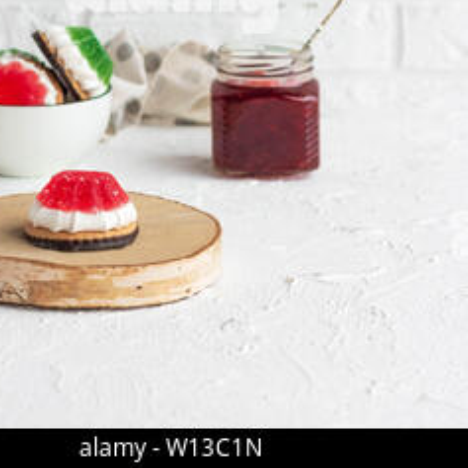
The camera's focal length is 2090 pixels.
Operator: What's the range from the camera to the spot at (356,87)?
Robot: Roughly 148.1 cm.
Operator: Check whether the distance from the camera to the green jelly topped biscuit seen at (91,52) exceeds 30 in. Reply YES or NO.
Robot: YES
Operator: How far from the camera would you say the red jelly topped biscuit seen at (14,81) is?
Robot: Approximately 128.2 cm.
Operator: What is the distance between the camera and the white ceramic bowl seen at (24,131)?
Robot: Maybe 128.0 cm.
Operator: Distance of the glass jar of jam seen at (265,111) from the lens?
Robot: I'd say 129.8 cm.
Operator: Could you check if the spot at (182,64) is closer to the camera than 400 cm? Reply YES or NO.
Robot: YES
